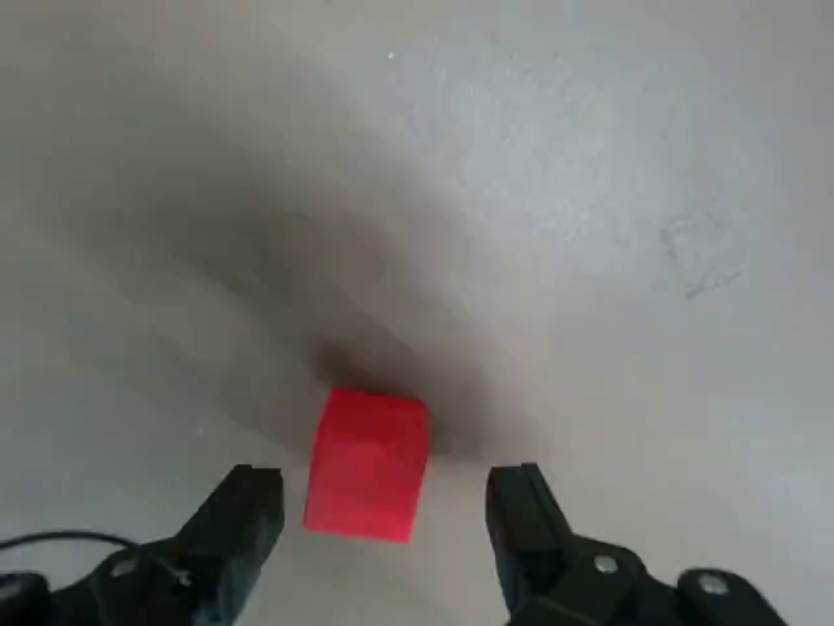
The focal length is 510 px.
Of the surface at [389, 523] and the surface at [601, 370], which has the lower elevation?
surface at [601, 370]
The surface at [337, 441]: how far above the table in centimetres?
3.4
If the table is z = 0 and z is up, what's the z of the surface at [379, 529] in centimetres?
3.7
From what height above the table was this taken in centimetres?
16.9
